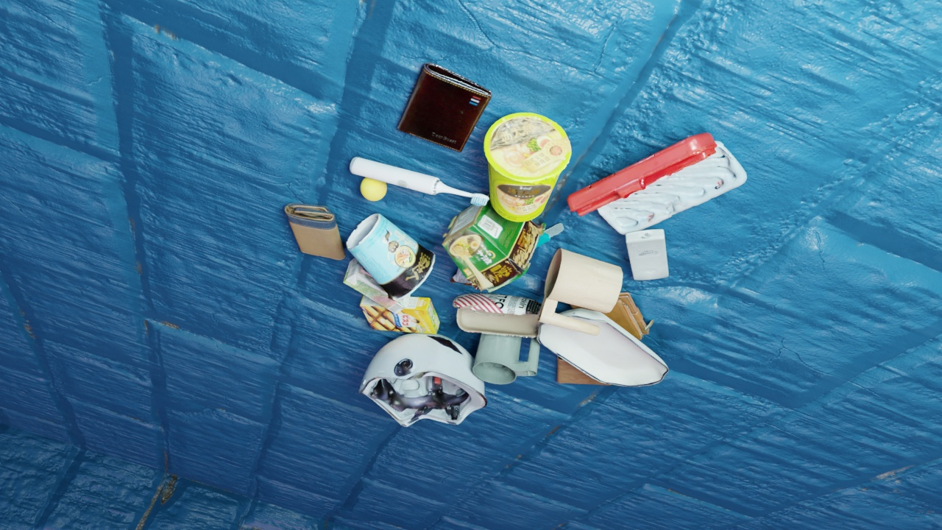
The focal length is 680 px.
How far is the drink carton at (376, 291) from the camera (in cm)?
123.3
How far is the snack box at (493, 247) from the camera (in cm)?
103.3
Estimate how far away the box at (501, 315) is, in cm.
122.1
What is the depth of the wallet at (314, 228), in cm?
116.5
